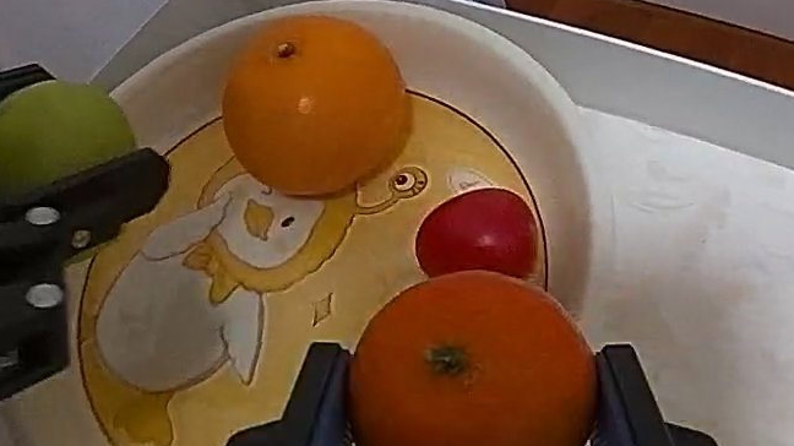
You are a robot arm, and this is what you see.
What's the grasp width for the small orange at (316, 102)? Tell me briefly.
I'd estimate 60 millimeters.
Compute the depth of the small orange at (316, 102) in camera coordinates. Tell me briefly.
Around 222 millimeters.
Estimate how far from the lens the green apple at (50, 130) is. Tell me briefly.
Roughly 177 millimeters from the viewpoint.
